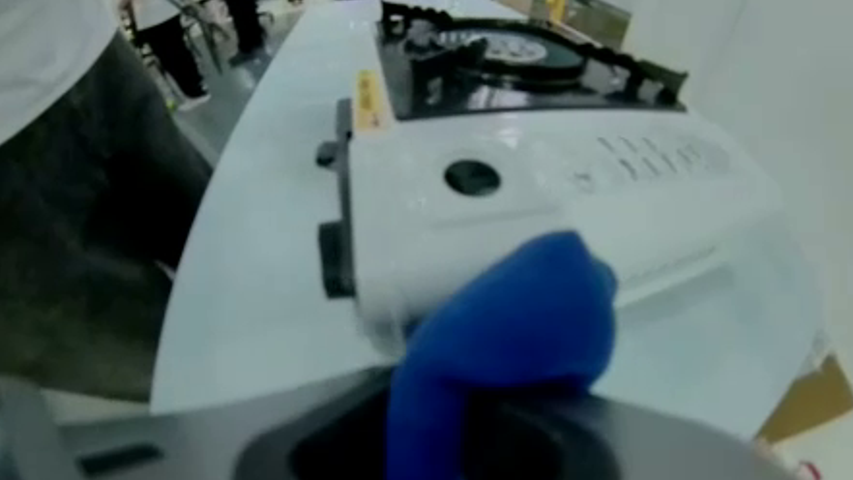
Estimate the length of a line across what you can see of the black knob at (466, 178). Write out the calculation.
Real span: about 2.1 cm
Opposite edges: (445, 178), (500, 178)
Span in pixels = 500 - 445 = 55 px
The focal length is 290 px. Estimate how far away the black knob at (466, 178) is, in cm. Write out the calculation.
Depth = focal length * real span / span in pixels = 290 * 2.1 / 55 = 11.1 cm
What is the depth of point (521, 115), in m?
0.140
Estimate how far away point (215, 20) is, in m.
2.614
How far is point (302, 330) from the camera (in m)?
0.151
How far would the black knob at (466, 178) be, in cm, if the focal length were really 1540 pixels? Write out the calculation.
Depth = focal length * real span / span in pixels = 1540 * 2.1 / 55 = 58.8 cm
